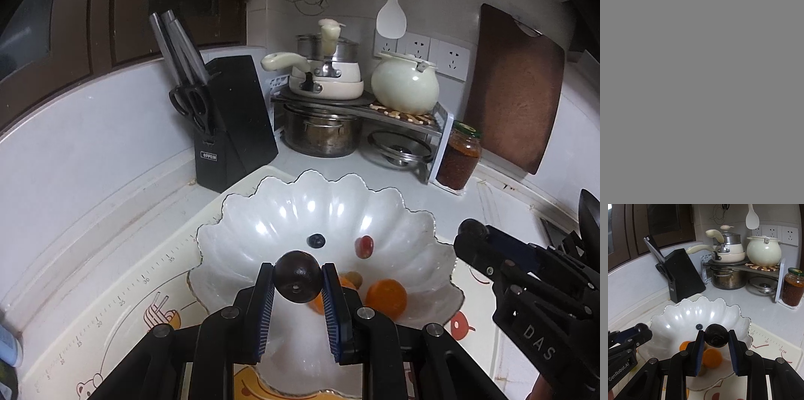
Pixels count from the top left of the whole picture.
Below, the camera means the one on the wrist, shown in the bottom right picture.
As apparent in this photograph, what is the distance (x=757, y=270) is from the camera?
0.357 m

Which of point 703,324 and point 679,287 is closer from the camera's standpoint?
point 703,324

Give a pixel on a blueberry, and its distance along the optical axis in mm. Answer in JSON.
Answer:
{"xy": [699, 326], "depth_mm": 314}

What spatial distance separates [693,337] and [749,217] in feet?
1.745

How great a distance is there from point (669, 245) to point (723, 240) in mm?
309

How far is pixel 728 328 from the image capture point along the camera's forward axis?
291mm

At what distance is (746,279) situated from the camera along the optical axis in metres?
0.517

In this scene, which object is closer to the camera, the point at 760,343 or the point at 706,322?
the point at 760,343

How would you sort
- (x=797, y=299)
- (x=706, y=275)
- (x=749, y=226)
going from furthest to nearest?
(x=706, y=275)
(x=749, y=226)
(x=797, y=299)

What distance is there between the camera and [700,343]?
9.5 centimetres

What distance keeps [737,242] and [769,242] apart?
0.529ft

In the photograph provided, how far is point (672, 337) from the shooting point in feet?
0.996

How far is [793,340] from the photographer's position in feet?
0.709

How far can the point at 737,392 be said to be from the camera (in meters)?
0.153

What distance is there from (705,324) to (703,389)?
21.8cm

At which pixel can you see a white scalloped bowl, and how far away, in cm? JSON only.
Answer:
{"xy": [673, 319], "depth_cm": 33.7}

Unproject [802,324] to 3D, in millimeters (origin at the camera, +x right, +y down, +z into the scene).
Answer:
(335, 76, 251)

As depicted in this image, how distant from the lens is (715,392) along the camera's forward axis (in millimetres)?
163

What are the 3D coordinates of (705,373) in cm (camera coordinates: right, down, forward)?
(-0.5, 15.3, 19.0)
